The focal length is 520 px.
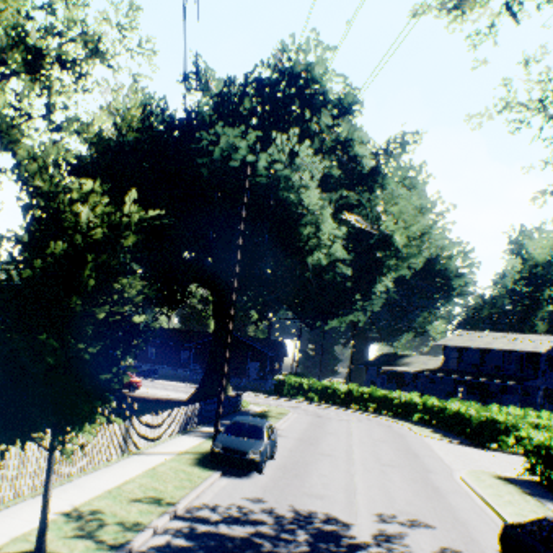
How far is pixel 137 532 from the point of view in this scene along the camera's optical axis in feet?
34.4

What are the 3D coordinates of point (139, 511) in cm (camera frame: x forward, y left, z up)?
(1184, 330, -563)

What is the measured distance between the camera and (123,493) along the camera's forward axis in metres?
13.0

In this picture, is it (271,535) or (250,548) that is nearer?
(250,548)

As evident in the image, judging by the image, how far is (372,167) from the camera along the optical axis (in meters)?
46.5

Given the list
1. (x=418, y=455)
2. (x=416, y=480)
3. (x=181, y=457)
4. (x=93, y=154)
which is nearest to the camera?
(x=181, y=457)

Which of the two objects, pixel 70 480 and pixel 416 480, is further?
pixel 416 480

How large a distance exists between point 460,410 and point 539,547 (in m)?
30.3

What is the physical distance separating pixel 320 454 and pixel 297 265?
12.7 meters

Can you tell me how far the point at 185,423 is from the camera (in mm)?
24763

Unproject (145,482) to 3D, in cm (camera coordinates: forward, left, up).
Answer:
(1447, 383, -599)

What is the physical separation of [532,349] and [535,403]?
554cm

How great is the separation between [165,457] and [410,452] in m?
15.3

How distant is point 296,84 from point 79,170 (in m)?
19.3

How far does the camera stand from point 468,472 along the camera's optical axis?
24.5m

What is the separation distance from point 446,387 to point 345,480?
1892 inches

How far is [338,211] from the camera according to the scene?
134 feet

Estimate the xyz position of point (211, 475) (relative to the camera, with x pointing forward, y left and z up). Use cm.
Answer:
(1646, 218, -647)

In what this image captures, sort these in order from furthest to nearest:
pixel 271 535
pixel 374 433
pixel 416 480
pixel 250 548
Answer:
pixel 374 433
pixel 416 480
pixel 271 535
pixel 250 548

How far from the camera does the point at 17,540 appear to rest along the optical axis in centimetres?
900

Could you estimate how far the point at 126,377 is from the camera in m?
9.72

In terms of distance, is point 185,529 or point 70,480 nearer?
point 185,529

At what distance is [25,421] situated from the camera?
8347mm
